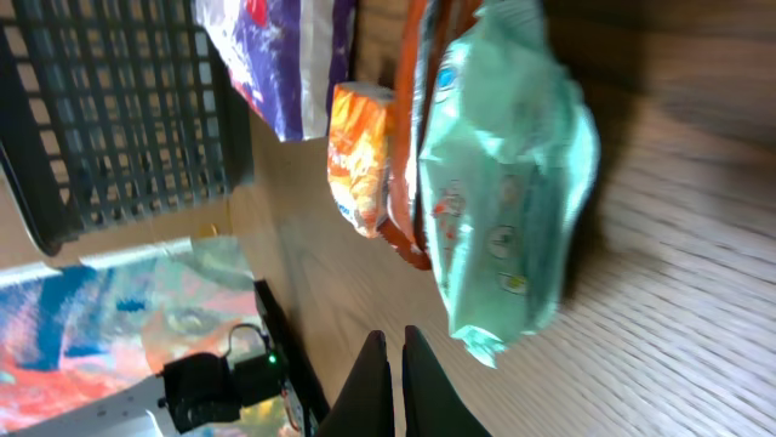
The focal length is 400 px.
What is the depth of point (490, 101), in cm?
9.7
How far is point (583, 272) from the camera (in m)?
0.132
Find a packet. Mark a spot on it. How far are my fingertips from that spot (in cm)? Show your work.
Where the fingertips would meet: at (383, 361), depth ≈ 9.5 cm
Packet: at (507, 164), depth ≈ 10.8 cm
Ahead = object depth - fingertip depth = 10.8 - 9.5 = 1.3 cm
Right of the fingertips ≈ 3.4 cm
Down from the fingertips ≈ -4.9 cm
Distance = sqrt(ahead^2 + right^2 + down^2) = sqrt(1.3^2 + 3.4^2 + (-4.9)^2) = 6.1 cm
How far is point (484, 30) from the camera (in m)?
0.097
